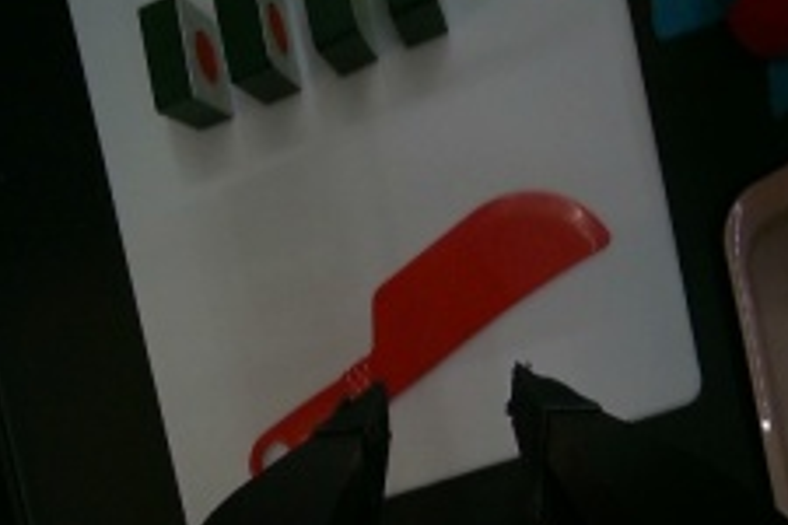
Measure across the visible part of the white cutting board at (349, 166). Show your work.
True size: about 27.1 cm
Edge pixels: (121, 213), (646, 106)
Apparent size = sqrt((646 - 121)^2 + (213 - 106)^2) = 536 px
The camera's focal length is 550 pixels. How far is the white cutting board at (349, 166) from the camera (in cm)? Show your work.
Depth = focal length * true size / apparent size = 550 * 27.1 / 536 = 27.8 cm
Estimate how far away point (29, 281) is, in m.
0.308
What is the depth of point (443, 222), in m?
0.268
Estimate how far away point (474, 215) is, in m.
0.265
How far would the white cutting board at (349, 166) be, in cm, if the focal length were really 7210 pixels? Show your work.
Depth = focal length * true size / apparent size = 7210 * 27.1 / 536 = 364.5 cm
